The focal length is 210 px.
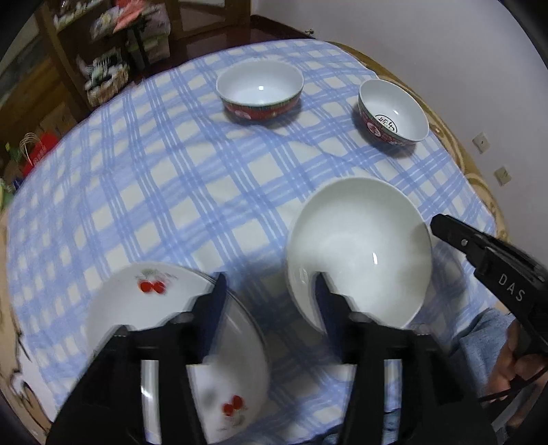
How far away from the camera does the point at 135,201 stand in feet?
0.685

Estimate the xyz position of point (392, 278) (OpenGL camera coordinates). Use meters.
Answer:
(0.115, -0.053, -0.172)

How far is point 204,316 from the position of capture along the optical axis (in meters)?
0.078

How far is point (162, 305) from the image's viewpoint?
0.172 m

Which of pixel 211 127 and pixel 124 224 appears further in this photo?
pixel 211 127

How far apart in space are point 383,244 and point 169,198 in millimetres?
226

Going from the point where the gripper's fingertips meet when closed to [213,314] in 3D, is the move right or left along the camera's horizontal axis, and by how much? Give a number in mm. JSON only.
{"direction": "left", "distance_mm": 26}

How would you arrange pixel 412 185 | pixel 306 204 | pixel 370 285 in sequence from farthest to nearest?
pixel 412 185
pixel 370 285
pixel 306 204

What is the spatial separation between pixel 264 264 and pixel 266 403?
0.152 meters

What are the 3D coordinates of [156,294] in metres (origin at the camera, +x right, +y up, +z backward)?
(-0.110, -0.068, -0.172)

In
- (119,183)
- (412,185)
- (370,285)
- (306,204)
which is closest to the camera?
(306,204)

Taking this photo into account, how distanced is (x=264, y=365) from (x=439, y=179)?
13.12 inches

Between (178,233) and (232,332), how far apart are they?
4.42 inches

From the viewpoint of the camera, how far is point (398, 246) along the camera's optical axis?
17.3 centimetres

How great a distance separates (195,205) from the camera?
0.210 metres

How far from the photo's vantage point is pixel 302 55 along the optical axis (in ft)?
1.040

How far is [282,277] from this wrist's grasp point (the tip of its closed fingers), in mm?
68

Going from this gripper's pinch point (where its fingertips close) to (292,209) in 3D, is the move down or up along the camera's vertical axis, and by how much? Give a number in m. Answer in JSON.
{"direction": "up", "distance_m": 0.048}

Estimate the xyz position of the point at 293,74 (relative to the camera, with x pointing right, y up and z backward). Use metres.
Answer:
(0.030, 0.198, -0.230)

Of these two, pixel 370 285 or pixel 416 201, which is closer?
pixel 370 285

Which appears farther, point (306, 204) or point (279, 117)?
point (279, 117)

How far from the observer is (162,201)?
0.690 feet

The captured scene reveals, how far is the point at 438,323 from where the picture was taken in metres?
0.184

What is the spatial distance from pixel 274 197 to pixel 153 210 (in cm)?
13.4

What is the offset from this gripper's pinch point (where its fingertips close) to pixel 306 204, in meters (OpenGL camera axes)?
(0.026, 0.049, -0.023)

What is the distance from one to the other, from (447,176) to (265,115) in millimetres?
294

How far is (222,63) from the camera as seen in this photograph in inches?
11.55
